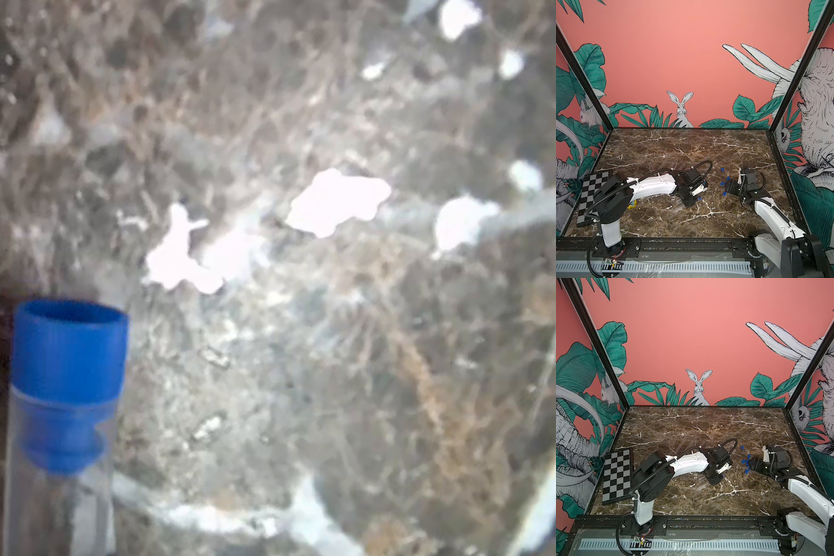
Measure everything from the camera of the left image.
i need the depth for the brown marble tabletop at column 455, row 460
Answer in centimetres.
12.0 cm
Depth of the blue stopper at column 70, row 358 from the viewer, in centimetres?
8.1 cm
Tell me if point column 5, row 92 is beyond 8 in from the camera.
No
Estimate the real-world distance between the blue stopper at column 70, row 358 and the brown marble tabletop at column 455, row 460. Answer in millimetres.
69 mm
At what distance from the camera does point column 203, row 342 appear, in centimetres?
9.9 cm
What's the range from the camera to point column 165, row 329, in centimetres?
9.6 cm
